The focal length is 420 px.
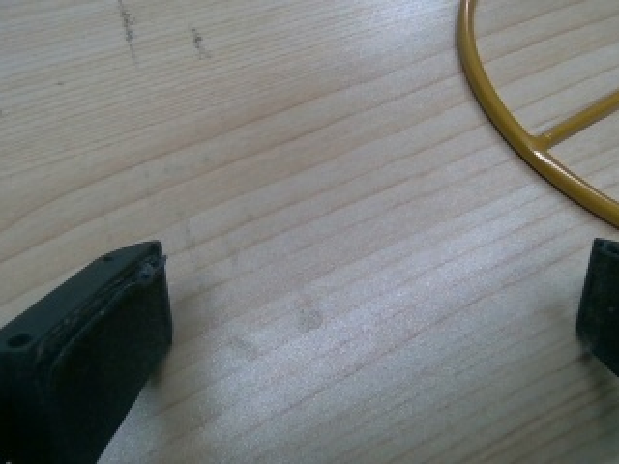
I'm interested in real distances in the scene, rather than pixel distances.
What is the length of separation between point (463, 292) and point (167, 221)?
0.085m

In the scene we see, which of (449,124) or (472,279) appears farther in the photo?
(449,124)

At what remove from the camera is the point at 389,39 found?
0.151m

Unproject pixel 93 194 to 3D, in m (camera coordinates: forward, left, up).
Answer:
(0.129, 0.065, 0.011)

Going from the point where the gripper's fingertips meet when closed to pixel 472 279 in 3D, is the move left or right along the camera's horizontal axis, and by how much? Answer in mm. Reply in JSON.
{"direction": "right", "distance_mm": 29}

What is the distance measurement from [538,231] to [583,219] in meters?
0.014

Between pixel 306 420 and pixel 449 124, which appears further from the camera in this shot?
pixel 449 124

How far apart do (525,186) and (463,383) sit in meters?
0.061

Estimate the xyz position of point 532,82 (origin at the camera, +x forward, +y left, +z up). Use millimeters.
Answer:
(138, -76, 51)

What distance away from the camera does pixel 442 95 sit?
0.139m

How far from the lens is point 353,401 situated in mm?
99

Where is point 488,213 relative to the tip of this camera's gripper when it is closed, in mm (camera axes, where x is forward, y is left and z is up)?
(5, -37, 13)

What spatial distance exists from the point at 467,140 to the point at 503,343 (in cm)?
6.3

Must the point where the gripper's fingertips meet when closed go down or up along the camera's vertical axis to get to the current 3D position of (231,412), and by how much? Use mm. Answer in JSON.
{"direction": "down", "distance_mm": 35}

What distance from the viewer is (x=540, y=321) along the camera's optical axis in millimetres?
104

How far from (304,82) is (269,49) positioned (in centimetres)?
2.0

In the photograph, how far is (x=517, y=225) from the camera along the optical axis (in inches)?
4.57

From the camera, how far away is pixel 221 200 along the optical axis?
0.412ft

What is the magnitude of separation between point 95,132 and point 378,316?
10.7 centimetres

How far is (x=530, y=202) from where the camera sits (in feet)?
0.390

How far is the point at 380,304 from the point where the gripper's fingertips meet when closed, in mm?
13

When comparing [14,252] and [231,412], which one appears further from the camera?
[14,252]

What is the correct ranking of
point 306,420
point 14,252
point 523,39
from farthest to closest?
point 523,39
point 14,252
point 306,420

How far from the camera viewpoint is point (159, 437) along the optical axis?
3.88 inches

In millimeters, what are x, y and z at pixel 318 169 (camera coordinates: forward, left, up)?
(128, -3, 19)

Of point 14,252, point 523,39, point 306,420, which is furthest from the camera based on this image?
point 523,39

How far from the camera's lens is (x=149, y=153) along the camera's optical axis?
0.441 feet
